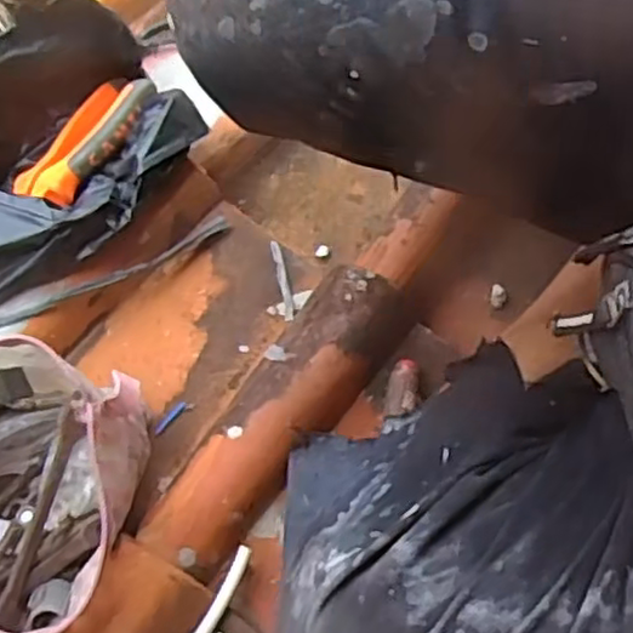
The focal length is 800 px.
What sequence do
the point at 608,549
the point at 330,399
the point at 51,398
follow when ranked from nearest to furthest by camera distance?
the point at 608,549 < the point at 51,398 < the point at 330,399

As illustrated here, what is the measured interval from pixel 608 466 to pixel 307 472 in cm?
19.3

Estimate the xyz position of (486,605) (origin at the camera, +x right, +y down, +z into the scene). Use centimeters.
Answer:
(7.7, 13.2, 37.5)

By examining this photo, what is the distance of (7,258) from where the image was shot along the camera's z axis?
1.789 feet

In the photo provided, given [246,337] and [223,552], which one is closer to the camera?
[223,552]

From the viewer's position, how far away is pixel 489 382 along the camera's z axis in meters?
0.460

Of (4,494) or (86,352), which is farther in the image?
(86,352)

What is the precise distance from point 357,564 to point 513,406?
0.124 meters

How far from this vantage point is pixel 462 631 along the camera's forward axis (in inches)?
14.57

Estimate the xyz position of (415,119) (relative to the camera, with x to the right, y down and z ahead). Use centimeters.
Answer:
(4.2, -8.5, 34.5)

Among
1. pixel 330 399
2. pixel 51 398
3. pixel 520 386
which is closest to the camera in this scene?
pixel 520 386

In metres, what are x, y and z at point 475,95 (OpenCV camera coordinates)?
(0.065, -0.091, 0.327)

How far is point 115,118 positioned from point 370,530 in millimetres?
369

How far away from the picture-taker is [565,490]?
15.85 inches

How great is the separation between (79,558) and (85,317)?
0.562 ft

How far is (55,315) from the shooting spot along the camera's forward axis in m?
0.557

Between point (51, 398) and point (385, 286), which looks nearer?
point (51, 398)

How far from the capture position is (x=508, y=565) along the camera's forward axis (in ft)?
1.261

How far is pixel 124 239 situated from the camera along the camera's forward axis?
580mm

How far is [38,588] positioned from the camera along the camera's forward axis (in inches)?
18.91

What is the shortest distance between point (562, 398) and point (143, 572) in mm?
263

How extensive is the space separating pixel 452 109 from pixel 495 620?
227mm

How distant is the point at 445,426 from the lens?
0.441 m
